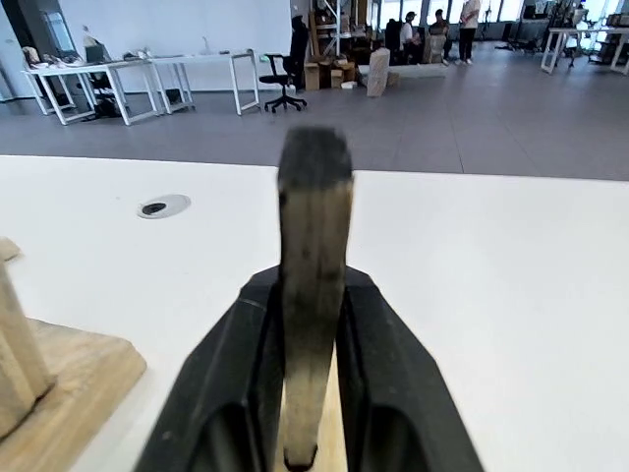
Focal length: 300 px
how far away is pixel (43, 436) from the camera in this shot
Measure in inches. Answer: It's 4.9 in away.
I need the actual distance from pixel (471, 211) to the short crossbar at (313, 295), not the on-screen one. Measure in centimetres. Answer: Roughly 28.2 cm in a straight line.
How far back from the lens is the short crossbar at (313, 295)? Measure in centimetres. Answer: Approximately 6.6 cm.
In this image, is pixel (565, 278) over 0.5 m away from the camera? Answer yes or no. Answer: no
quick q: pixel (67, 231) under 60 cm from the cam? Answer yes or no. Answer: yes
